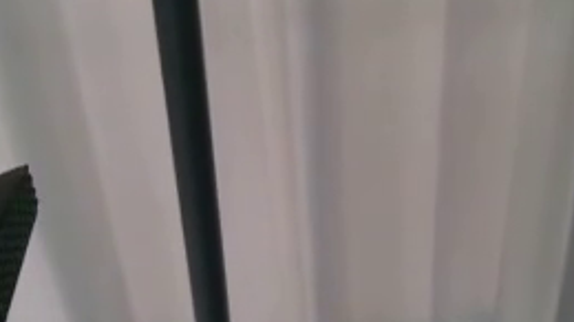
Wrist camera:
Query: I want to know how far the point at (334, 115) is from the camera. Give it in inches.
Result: 46
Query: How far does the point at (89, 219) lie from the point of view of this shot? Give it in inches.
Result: 47
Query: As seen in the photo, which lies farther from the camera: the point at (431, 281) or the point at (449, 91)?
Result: point at (431, 281)
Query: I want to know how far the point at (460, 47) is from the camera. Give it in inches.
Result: 45
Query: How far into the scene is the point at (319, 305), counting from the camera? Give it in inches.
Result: 49
